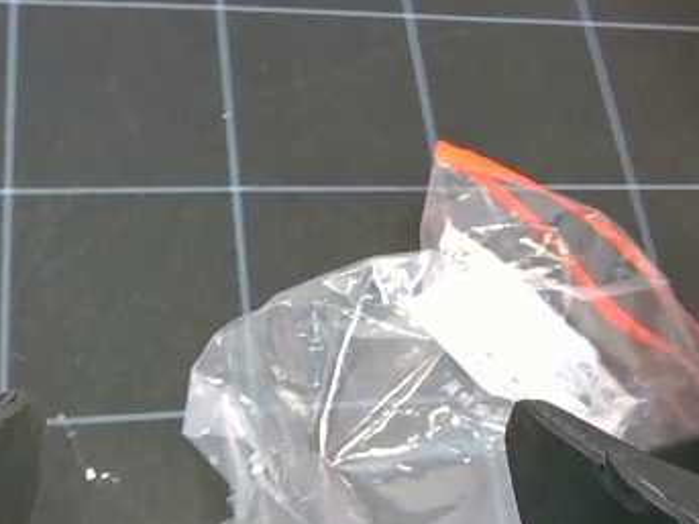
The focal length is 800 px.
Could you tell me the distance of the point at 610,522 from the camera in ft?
0.346

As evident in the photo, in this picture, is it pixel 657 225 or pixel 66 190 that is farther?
pixel 657 225

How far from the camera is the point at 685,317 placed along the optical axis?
399 mm

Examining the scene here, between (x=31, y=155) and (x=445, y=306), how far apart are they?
20.1 centimetres

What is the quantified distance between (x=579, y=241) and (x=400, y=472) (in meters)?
0.143

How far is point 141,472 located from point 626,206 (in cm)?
28.0

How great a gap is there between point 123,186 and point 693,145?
0.310m

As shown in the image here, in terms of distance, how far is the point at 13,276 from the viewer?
337 millimetres

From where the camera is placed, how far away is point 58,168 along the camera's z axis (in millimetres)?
364

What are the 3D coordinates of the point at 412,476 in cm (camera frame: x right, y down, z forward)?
(2.6, 9.1, 33.5)

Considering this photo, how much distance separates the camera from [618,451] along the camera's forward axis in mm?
113

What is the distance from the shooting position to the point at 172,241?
1.189ft

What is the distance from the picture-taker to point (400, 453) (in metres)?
0.336

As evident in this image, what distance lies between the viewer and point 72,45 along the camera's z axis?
39.4cm

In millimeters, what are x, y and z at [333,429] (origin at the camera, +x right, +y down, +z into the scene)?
(-7, 70, 333)

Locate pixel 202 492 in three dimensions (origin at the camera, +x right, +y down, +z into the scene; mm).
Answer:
(-60, 94, 318)

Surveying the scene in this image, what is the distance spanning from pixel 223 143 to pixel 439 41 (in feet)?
0.455

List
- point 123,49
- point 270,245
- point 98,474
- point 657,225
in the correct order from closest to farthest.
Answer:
point 98,474, point 270,245, point 123,49, point 657,225

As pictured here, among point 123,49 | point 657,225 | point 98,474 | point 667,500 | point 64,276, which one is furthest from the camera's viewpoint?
point 657,225

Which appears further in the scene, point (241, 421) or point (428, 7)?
point (428, 7)

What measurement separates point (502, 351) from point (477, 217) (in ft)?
0.217

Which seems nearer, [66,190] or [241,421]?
[241,421]

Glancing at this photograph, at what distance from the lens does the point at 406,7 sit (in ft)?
1.491
